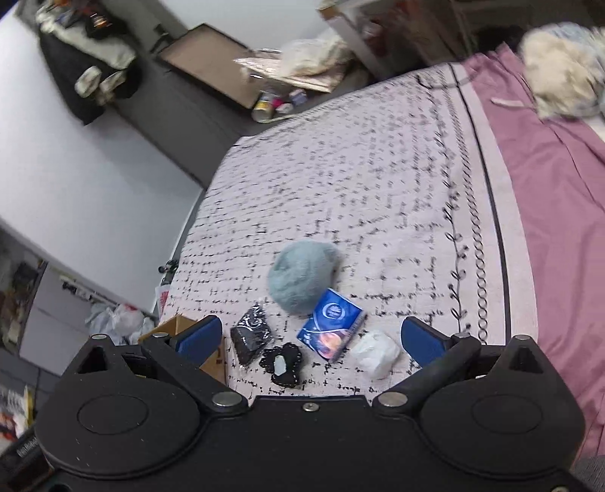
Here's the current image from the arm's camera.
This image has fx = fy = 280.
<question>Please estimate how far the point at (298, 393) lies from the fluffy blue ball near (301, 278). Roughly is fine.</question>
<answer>14 cm</answer>
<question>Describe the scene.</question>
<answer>A black gripper with blue pads hovers over a surface covered by a white cloth with dark, script-like printing. A fluffy blue-grey item, a blue packet, a crumpled white item and a couple of small black items lie on the cloth. Pink fabric is on the right, and household clutter is visible in the background.</answer>
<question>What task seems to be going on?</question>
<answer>Picking up or sorting small items</answer>
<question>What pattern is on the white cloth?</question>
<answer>Dark script-like lines, with a vine-like border</answer>
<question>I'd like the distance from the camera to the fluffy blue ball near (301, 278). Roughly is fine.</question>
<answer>32 cm</answer>
